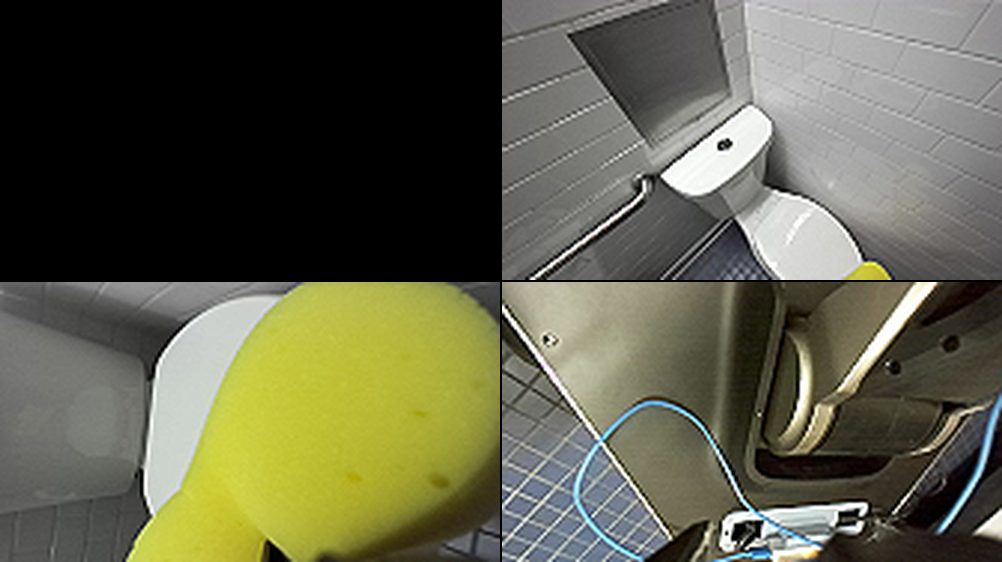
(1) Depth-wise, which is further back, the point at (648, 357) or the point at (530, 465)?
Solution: the point at (530, 465)
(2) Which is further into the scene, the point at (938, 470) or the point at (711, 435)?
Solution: the point at (938, 470)
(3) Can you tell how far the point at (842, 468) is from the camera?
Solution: 34.1 cm
